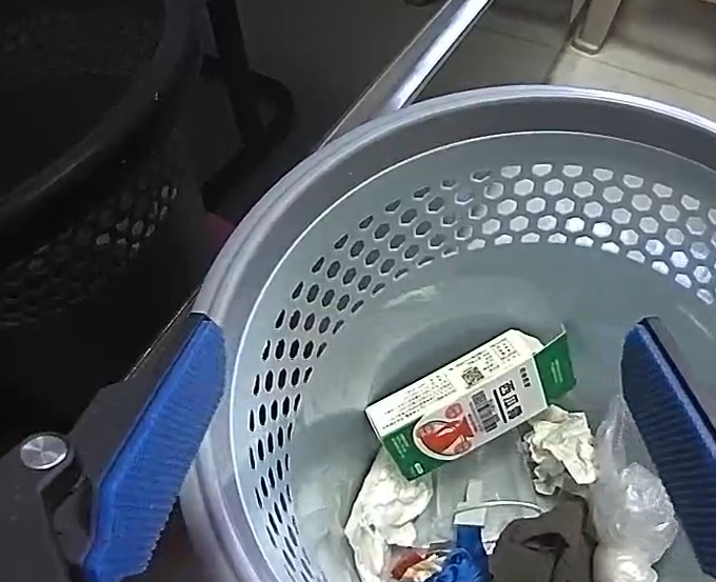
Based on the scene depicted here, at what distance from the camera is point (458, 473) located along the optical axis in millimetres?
411

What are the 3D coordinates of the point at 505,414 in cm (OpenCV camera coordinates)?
(8.5, 7.5, 37.3)

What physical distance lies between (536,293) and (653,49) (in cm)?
83.4

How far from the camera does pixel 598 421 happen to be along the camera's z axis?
38.8 centimetres

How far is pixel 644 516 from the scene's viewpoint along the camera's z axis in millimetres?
331

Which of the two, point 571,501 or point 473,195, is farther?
point 571,501

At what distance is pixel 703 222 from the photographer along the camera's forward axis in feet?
0.867

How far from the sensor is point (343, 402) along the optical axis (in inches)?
13.01

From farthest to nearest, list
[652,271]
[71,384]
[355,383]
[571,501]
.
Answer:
[571,501]
[355,383]
[652,271]
[71,384]

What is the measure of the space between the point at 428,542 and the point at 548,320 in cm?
16.1

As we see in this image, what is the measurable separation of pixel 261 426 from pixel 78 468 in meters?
0.161

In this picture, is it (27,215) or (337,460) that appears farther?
(337,460)

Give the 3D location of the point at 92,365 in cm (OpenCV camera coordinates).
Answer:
(-11.9, 3.8, 27.5)

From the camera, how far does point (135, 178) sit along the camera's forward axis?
276 millimetres

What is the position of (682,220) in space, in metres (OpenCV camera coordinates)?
(0.149, -0.028, 0.271)

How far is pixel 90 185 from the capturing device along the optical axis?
0.841 feet

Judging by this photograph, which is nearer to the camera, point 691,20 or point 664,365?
point 664,365

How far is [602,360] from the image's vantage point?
36.0cm

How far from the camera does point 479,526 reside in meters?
0.387

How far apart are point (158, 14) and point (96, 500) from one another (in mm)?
320

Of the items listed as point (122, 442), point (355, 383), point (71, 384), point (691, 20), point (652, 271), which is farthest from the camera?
point (691, 20)

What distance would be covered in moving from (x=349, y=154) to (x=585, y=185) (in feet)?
0.384

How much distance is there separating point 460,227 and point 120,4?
250 millimetres
